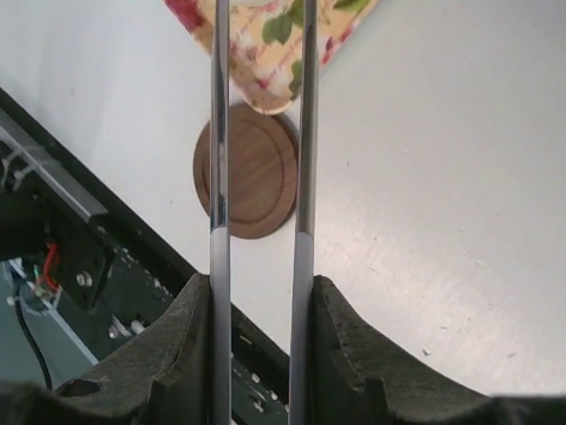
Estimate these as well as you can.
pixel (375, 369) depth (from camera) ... 3.3 in.
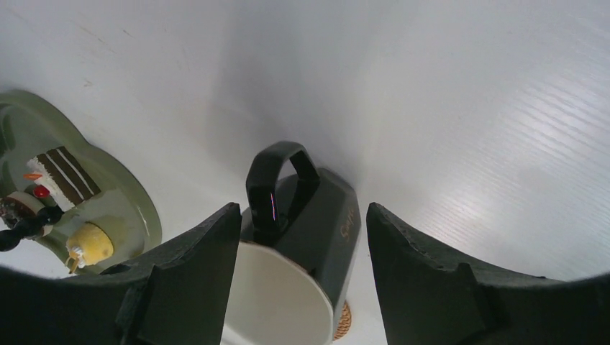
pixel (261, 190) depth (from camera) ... 5.7 in.
